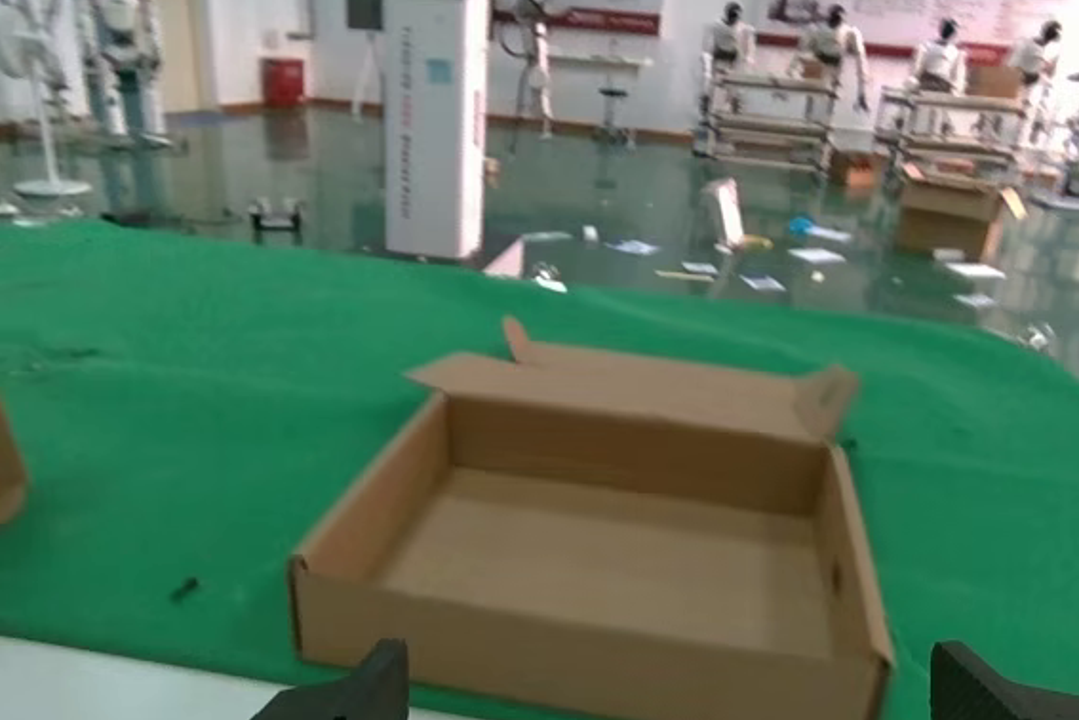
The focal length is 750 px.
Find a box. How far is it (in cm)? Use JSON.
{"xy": [613, 536], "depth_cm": 42.4}
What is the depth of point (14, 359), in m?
0.553
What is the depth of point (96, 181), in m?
4.246
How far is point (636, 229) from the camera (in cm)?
431.3
